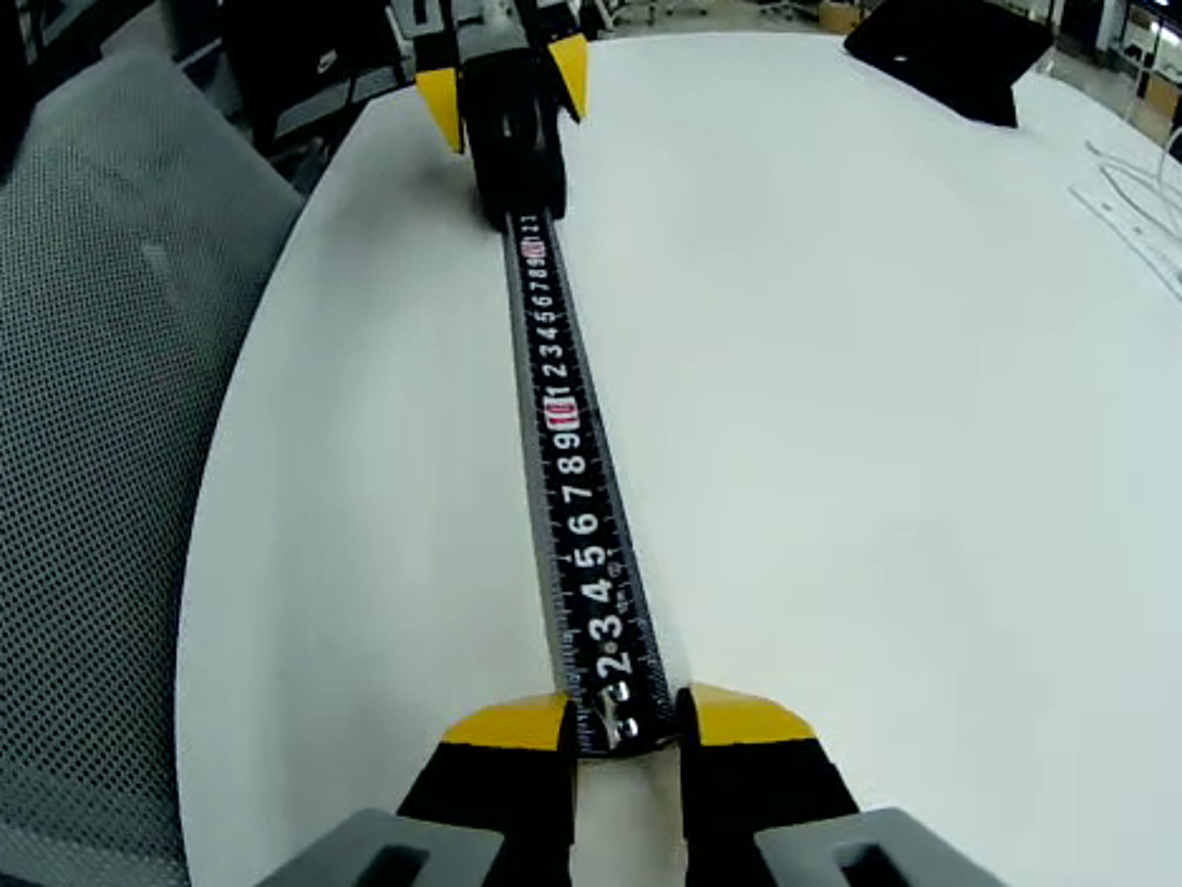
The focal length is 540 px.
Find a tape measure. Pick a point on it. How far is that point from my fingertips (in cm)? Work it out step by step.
Where the fingertips would meet: pixel (631, 687), depth ≈ 12.5 cm
Tape measure: pixel (611, 674), depth ≈ 12.1 cm
Forward = object depth − fingertip depth = 12.1 − 12.5 = -0.4 cm
Right of the fingertips ≈ -0.5 cm
Down from the fingertips ≈ -0.6 cm
Distance = √(forward² + right² + down²) = √((-0.4)² + (-0.5)² + (-0.6)²) = 0.9 cm
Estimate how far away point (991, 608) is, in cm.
12.6
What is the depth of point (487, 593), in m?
0.147
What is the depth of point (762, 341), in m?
0.194
